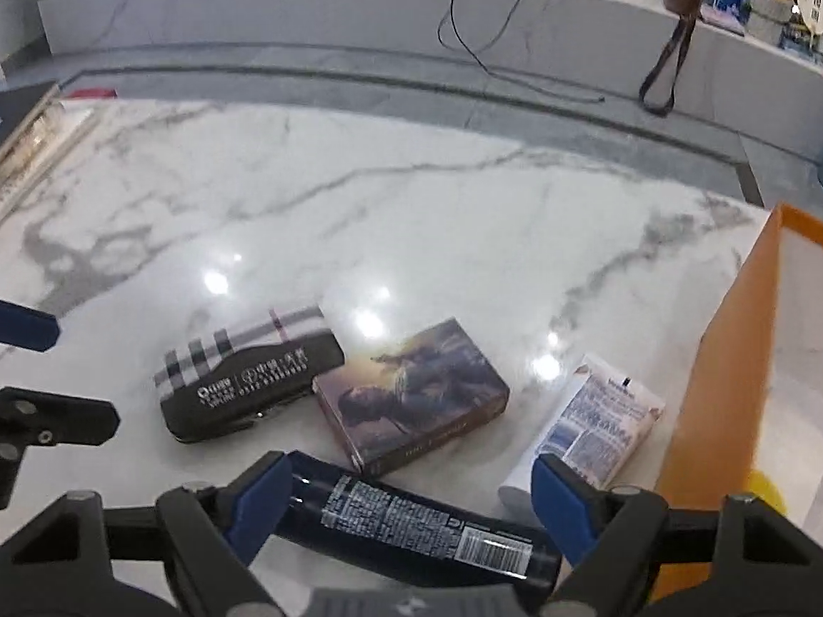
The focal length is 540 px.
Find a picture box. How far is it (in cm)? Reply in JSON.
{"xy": [413, 394], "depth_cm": 27.0}
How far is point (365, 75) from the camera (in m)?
1.46
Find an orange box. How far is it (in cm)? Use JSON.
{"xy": [714, 397], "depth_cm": 23.2}
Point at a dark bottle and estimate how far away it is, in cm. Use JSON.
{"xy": [413, 528], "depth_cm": 21.9}
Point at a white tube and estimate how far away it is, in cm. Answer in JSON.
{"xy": [593, 426], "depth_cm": 26.4}
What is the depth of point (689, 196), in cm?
42.8
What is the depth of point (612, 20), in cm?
125.1
